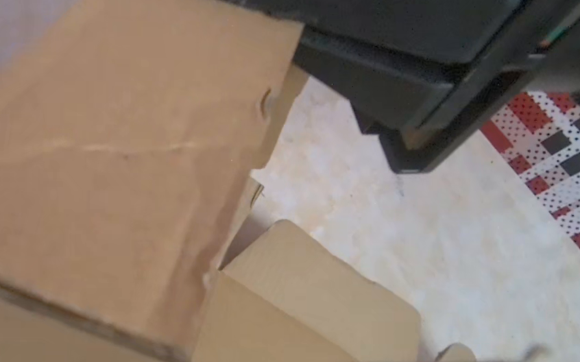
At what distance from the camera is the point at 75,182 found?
0.07m

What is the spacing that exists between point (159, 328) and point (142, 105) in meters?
0.05

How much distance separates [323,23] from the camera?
0.13 metres

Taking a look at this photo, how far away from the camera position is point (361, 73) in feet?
0.46

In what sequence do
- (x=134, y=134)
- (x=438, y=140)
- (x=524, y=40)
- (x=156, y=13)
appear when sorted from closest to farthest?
1. (x=134, y=134)
2. (x=156, y=13)
3. (x=524, y=40)
4. (x=438, y=140)

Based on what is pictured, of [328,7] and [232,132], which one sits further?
[328,7]

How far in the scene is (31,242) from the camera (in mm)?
63

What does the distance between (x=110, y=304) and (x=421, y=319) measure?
306 millimetres

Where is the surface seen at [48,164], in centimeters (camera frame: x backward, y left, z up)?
(-7.3, 4.1, 0.3)

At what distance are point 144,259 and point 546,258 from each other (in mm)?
538

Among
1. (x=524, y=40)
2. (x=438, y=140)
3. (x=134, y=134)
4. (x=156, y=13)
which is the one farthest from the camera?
(x=438, y=140)

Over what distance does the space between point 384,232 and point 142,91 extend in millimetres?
318

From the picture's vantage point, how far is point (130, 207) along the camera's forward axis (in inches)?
3.00

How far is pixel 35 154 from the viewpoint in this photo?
2.90 inches

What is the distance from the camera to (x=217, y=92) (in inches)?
4.12

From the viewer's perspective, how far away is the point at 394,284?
36.6cm

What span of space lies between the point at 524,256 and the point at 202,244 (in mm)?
494

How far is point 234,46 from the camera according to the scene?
0.383 feet

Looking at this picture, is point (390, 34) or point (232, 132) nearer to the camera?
point (232, 132)

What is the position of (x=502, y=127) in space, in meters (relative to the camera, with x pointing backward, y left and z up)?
(-0.661, -0.240, 0.053)

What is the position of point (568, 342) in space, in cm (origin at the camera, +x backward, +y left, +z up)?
(-47.8, -23.5, -13.8)

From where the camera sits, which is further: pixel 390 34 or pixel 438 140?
pixel 438 140
